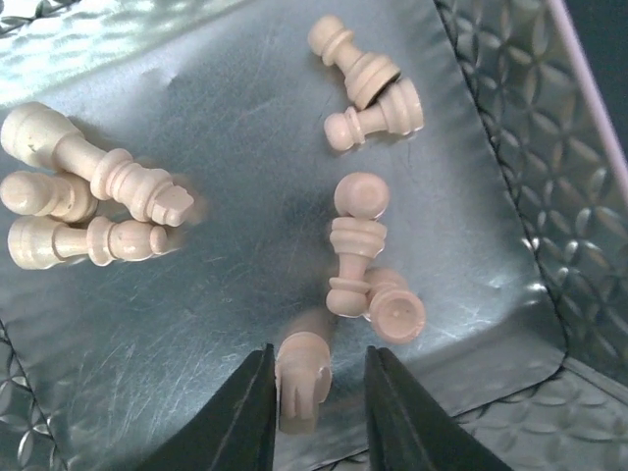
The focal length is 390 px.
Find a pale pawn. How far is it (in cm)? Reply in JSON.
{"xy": [395, 113], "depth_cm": 10.7}
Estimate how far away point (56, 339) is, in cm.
12.9
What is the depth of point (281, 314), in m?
0.126
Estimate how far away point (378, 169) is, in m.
0.124
